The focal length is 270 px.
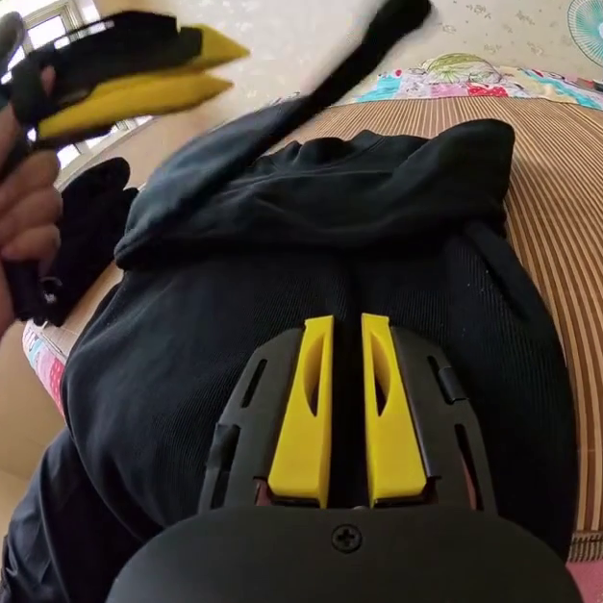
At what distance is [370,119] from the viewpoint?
0.532m

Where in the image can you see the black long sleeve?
[317, 274]

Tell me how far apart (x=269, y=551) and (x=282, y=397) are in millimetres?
47

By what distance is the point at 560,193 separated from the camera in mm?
186

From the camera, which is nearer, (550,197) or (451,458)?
(451,458)

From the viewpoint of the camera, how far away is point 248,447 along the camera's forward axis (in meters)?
0.068

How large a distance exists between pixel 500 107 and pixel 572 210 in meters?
0.481

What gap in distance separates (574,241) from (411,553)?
0.249 meters

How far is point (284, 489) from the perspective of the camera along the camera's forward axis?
57 mm

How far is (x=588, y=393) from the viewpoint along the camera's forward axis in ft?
0.274

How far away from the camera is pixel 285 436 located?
0.070m

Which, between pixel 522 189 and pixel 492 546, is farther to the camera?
pixel 522 189

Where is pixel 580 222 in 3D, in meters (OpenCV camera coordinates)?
(0.242, -0.081, 0.153)

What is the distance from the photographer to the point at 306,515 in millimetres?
45

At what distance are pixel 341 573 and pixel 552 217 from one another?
0.939 ft

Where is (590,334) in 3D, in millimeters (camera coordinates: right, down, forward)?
(170, 14, 101)

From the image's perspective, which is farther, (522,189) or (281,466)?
(522,189)

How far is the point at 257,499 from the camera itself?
0.181 feet
